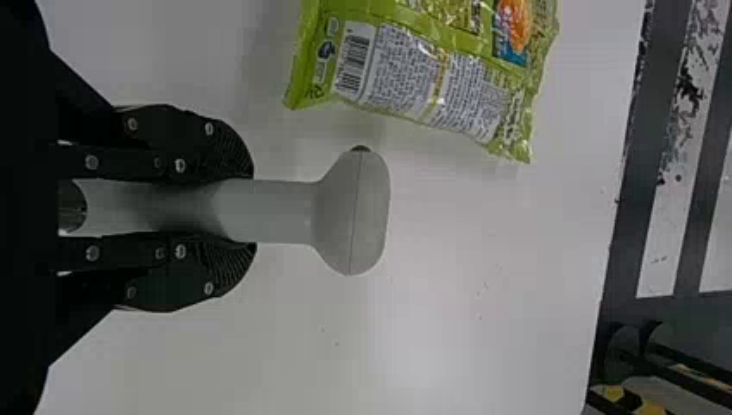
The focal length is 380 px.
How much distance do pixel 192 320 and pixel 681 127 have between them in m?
2.56

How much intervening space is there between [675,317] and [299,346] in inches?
110.68

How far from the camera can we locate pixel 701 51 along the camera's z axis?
78.88 inches

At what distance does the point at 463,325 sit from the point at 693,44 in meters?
2.43

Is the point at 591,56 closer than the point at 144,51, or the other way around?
the point at 144,51

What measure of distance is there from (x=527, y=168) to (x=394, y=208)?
0.17 meters

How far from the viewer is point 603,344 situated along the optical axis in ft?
6.29

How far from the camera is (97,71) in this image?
21.9 centimetres

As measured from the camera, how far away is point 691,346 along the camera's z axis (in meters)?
2.43

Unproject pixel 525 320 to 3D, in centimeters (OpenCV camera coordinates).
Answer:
(17.5, 13.0, 42.4)

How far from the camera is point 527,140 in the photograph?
0.34m

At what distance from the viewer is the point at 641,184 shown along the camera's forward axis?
1892 millimetres

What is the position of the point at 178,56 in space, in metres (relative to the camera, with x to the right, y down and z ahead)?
(-0.123, -0.095, 0.237)

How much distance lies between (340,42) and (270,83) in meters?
0.06

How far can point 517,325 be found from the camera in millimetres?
419

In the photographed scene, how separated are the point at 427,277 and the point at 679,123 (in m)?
2.34

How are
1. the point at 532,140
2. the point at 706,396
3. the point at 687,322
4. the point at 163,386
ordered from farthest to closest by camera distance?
the point at 687,322 > the point at 706,396 > the point at 532,140 > the point at 163,386

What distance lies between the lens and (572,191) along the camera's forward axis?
1.432 feet

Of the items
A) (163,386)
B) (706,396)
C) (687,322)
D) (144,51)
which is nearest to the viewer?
(144,51)

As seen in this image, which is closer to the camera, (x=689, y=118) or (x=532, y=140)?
(x=532, y=140)

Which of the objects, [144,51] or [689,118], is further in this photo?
[689,118]

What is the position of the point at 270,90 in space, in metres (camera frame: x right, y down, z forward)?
(-0.072, -0.082, 0.265)

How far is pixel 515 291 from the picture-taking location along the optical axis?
0.41 meters
